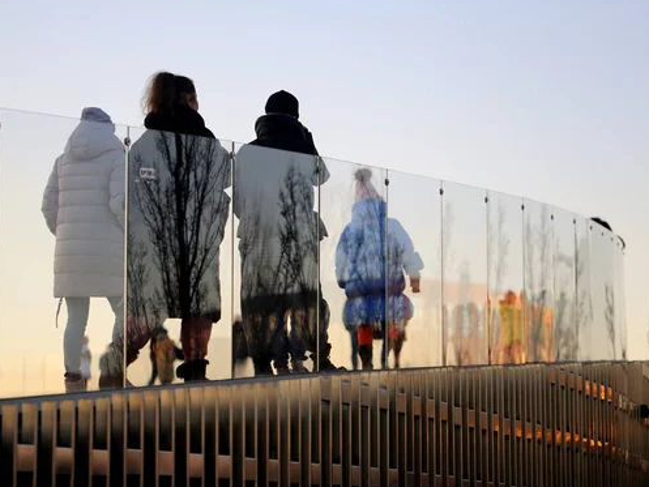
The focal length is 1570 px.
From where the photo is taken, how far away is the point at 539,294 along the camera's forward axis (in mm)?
19113

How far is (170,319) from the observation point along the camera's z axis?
36.7 ft

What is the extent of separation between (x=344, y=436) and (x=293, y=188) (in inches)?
85.1

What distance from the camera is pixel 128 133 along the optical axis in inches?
422

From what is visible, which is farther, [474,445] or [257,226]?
[474,445]

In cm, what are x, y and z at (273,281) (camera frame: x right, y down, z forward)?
(-41, 30, 1250)

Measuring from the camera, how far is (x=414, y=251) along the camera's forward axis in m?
15.1

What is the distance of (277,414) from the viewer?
1214 centimetres

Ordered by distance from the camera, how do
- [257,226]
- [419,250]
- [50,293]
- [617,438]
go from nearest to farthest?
[50,293]
[257,226]
[419,250]
[617,438]

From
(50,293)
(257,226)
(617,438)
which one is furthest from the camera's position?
(617,438)

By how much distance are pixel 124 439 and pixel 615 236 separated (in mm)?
15598

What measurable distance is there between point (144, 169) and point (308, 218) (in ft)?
7.85

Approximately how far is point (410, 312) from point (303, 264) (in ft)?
8.08

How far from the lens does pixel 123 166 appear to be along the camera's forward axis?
35.2 feet

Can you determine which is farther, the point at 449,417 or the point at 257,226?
the point at 449,417

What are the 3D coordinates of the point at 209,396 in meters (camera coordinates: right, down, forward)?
(-0.83, 1.10, 11.28)

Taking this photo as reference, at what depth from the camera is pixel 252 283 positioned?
39.8 ft

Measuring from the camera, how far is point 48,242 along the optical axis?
9947mm

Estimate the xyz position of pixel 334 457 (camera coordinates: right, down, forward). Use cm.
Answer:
(9, 178, 1299)

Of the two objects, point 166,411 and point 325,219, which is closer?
point 166,411

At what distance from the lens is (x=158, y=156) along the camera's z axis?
36.4ft

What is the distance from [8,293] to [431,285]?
6.72 metres

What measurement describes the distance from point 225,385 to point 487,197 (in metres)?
6.23
